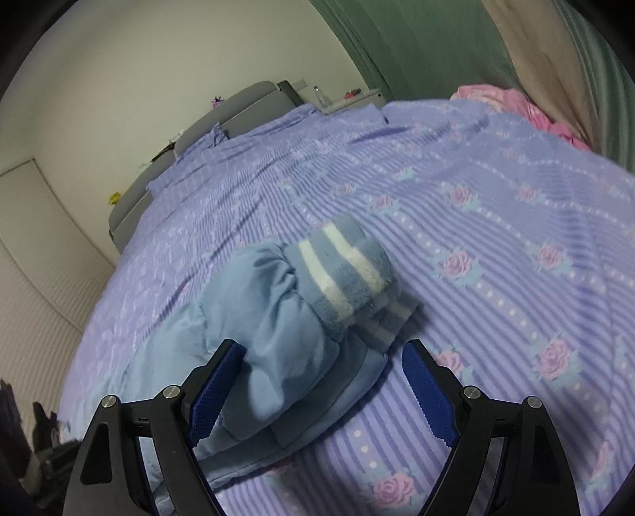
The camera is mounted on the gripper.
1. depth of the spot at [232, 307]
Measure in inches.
4.4 inches from the camera.
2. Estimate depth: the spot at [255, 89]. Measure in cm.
127.0 centimeters from the camera.
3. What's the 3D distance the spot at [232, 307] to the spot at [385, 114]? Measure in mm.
~414 millimeters
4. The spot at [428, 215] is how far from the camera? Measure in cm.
Depth: 17.0 centimeters.
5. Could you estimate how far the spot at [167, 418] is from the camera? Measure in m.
It's roughly 0.054 meters from the lens.
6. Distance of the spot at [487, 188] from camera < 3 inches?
no
